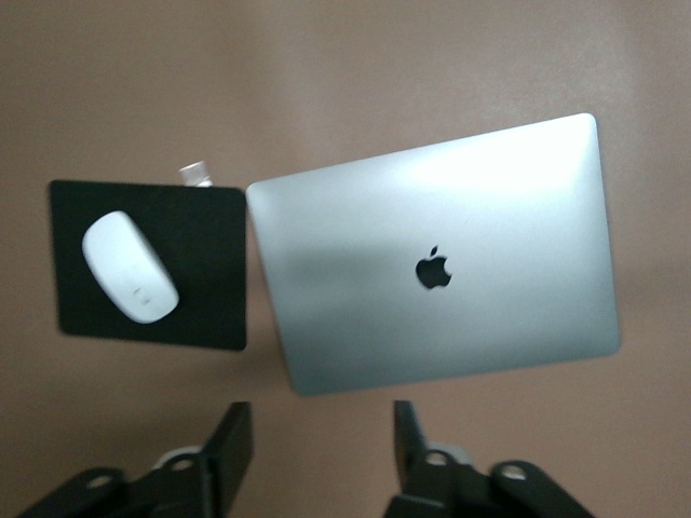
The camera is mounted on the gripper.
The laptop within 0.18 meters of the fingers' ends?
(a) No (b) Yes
a
